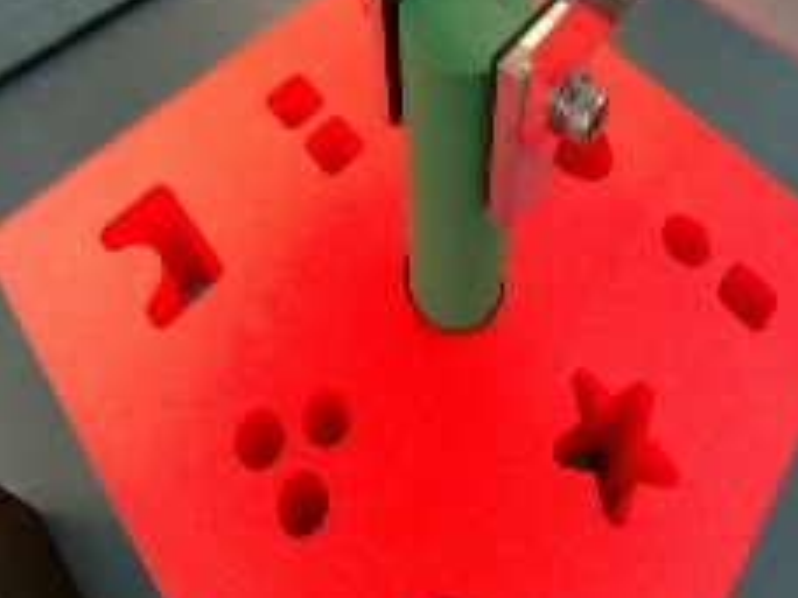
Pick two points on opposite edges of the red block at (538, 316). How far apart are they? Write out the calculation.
True size ≈ 23.2 cm
Endpoints: (160, 586), (750, 165)
Size in the image = √((750 − 160)² + (586 − 165)²) = 725 px
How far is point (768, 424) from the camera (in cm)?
17.1
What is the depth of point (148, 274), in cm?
18.2
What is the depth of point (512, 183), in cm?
12.6
